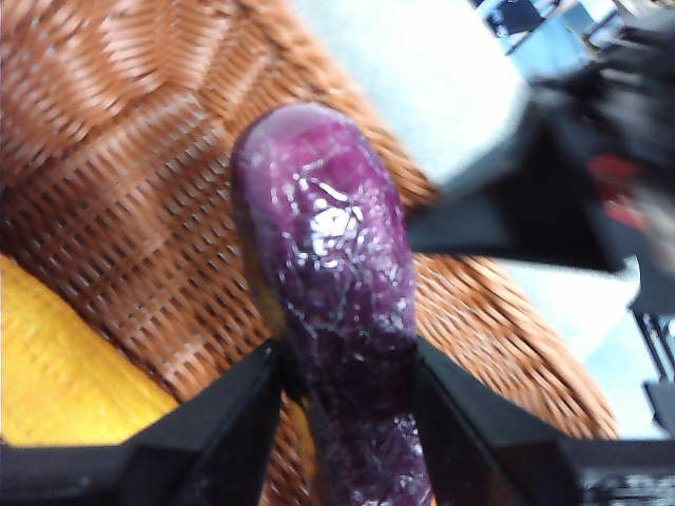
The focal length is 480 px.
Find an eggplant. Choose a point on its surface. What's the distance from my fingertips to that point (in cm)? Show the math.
Where the fingertips would meet: pixel (345, 350), depth ≈ 13.3 cm
Eggplant: pixel (320, 211), depth ≈ 9.7 cm
Ahead = object depth − fingertip depth = 9.7 − 13.3 = -3.6 cm
Right of the fingertips ≈ -0.5 cm
Down from the fingertips ≈ -3.6 cm
Straight-line distance = √(ahead² + right² + down²) = √((-3.6)² + (-0.5)² + (-3.6)²) = 5.1 cm
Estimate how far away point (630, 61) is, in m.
0.152
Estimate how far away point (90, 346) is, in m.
0.205
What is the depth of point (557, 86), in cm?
17.4
